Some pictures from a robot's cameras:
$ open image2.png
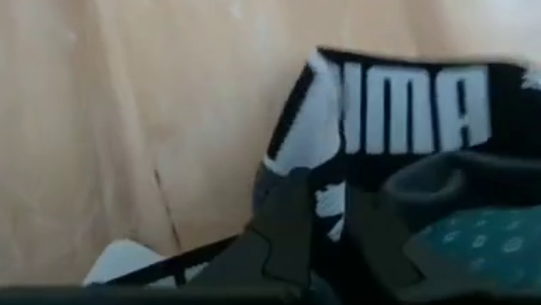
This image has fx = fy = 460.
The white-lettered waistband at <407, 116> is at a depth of 123 millimeters.
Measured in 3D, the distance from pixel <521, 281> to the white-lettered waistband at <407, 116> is 51 millimeters.
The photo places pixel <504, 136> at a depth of 124 millimeters.
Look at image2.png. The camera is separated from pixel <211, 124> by 119 millimeters.
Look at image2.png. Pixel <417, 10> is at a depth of 147 millimeters.
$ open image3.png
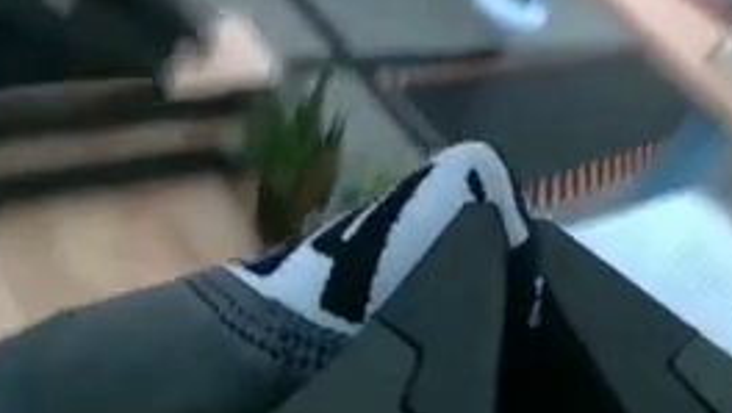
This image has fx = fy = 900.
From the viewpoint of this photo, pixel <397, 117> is 2082 millimeters away.
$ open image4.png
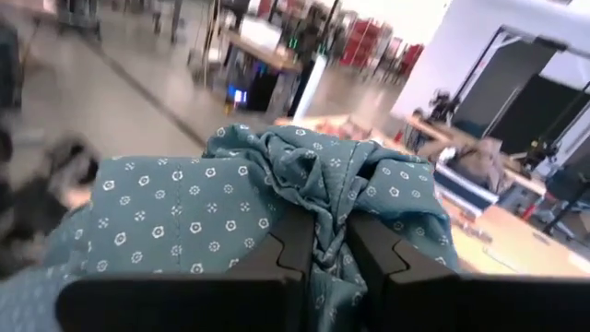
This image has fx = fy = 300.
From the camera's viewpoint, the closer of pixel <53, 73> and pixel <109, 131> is pixel <109, 131>.
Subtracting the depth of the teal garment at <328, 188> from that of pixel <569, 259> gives 1008 millimeters.
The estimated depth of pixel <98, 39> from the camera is 3424 millimeters.
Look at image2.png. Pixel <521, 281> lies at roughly 87 millimeters from the camera.
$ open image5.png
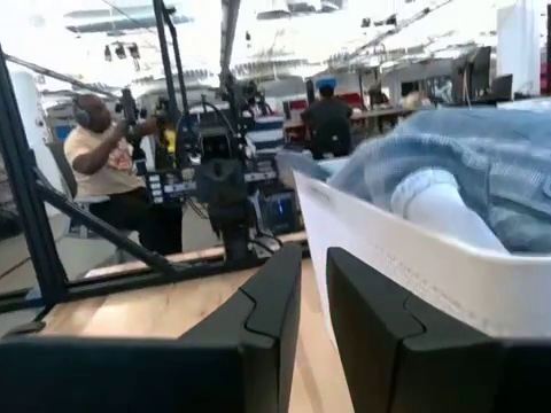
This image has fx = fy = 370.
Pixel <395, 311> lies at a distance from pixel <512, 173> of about 213 millimeters.
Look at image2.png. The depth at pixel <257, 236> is 74 millimeters.
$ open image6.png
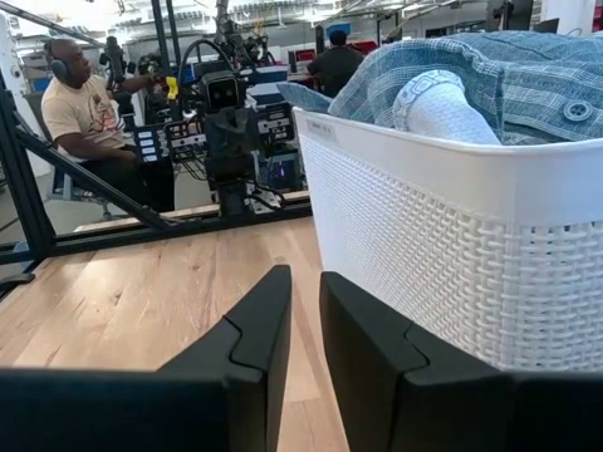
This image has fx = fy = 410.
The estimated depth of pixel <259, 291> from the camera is 88 millimeters.
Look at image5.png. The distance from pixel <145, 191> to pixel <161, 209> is 164 millimeters.
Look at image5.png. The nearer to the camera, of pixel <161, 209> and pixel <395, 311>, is pixel <395, 311>.
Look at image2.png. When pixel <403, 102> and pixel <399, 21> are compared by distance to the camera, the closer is pixel <403, 102>.
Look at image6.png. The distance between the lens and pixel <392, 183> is 221 millimeters.
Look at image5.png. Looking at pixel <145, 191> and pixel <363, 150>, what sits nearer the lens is pixel <363, 150>.
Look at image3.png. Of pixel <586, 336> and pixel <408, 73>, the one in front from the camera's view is pixel <586, 336>.
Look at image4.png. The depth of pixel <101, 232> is 107 millimeters.
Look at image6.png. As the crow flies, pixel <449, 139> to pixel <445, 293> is 76 millimeters.
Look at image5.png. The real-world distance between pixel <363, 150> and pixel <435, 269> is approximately 82 millimeters.
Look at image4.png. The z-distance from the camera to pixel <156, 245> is 106 millimeters.
